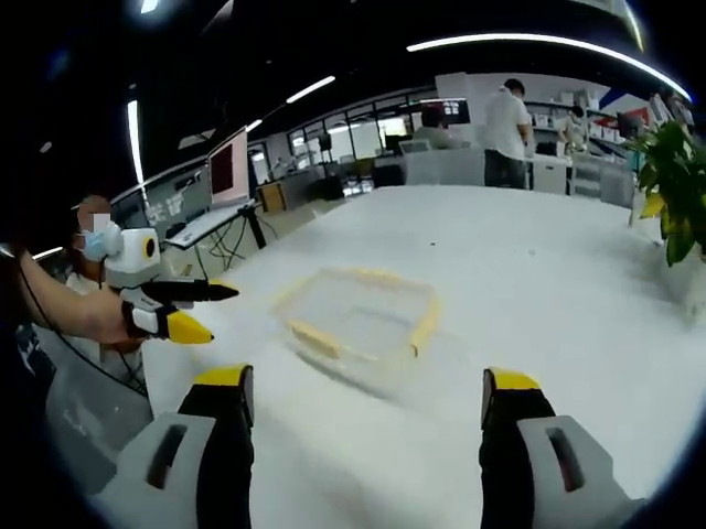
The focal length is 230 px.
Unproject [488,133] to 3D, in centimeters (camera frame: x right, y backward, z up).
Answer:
(129.7, -187.6, 138.7)

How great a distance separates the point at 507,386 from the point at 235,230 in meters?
1.07

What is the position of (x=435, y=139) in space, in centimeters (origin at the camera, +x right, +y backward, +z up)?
(76.5, -211.6, 135.4)

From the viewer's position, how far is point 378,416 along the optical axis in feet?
0.63

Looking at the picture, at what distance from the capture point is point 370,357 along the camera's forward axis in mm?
181

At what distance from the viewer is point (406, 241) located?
20.40 inches

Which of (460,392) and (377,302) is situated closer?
(460,392)

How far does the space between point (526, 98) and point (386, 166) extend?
3548 mm

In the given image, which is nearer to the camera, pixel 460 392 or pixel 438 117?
pixel 460 392

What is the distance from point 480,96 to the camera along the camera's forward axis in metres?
3.46

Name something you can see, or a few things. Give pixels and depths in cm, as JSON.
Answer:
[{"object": "container", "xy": [359, 316], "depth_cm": 33.1}, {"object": "monitor", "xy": [226, 168], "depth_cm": 66.2}]

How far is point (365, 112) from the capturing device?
446.9cm

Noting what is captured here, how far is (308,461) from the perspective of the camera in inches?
6.22

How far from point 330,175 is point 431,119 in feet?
9.09

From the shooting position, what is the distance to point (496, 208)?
0.61 metres

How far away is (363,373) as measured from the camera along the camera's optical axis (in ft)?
0.80

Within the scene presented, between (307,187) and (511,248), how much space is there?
4947mm

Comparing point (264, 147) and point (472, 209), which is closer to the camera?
point (472, 209)
